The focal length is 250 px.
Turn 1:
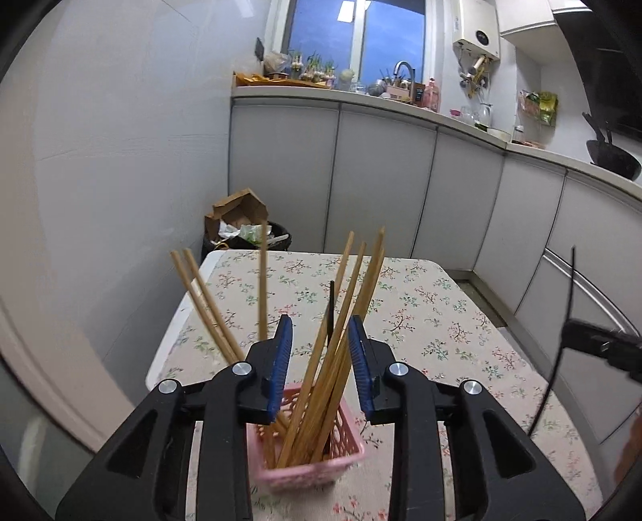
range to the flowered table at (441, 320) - 42 cm
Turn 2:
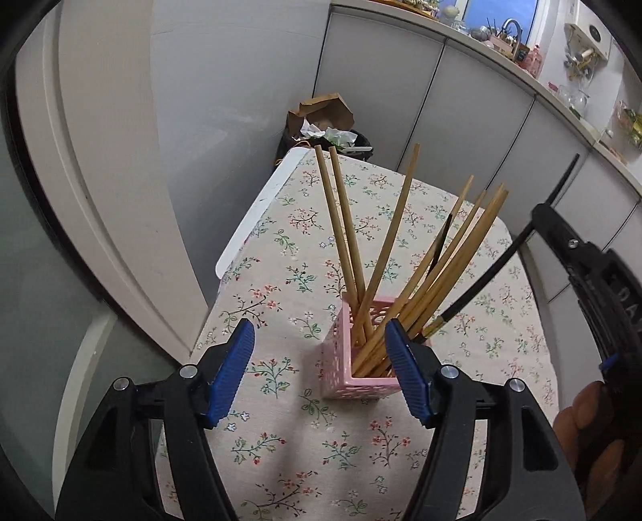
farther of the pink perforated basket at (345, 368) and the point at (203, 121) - The point at (203, 121)
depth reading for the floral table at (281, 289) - 30 cm
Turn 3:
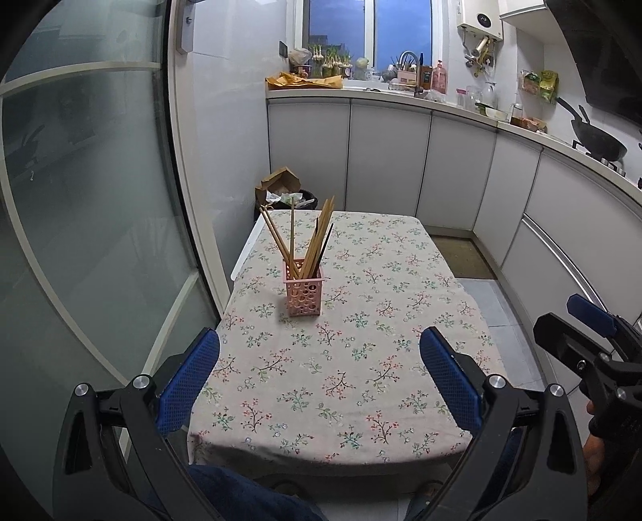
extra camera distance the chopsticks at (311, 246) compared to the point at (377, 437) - 20 cm
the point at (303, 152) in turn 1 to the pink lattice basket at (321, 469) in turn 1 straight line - 90 cm
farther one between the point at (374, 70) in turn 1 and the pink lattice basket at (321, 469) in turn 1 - The point at (374, 70) in turn 1
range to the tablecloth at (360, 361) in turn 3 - 43 cm
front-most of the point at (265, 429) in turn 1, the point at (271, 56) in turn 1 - The point at (265, 429) in turn 1
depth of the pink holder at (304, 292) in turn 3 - 48 cm
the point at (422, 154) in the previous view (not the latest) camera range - 85 cm
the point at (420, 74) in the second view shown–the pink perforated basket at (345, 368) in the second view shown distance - 91 cm
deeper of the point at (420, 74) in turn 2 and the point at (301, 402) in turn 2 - The point at (420, 74) in turn 2
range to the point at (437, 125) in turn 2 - 74 cm
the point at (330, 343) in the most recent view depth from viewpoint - 46 cm
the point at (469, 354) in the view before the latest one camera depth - 29 cm
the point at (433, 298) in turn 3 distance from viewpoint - 56 cm
